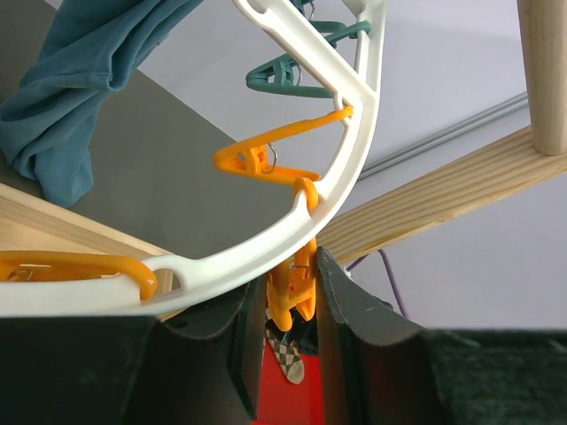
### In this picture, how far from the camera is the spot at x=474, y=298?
85.7 centimetres

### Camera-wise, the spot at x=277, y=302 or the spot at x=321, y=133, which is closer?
the spot at x=277, y=302

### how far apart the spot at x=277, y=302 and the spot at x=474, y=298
87.6 centimetres

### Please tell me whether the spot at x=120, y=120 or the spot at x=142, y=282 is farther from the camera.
the spot at x=120, y=120

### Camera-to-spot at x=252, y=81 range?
21.0 centimetres

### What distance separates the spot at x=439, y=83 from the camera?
86.0 centimetres

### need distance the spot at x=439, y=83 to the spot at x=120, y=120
74.2 centimetres

